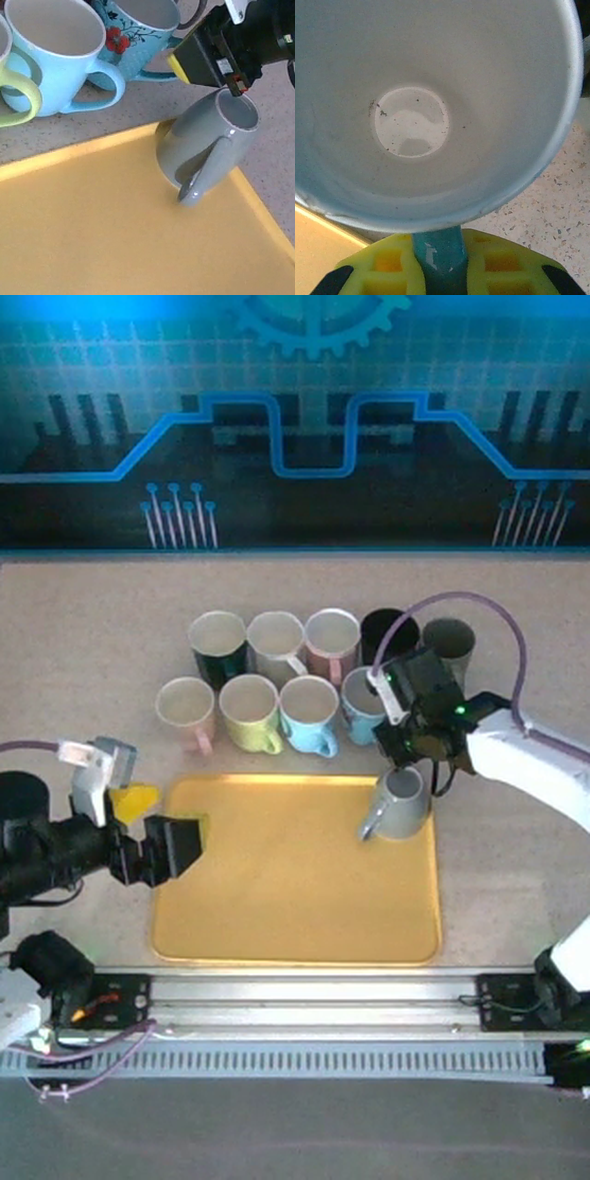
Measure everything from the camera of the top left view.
The grey mug at <208, 145> — real length?
1: 19 inches
2: 5 inches
3: 9 inches
Answer: 2
Jaw opening for the grey mug at <208, 145>? [inches] A rough figure will do.
Answer: 3 inches
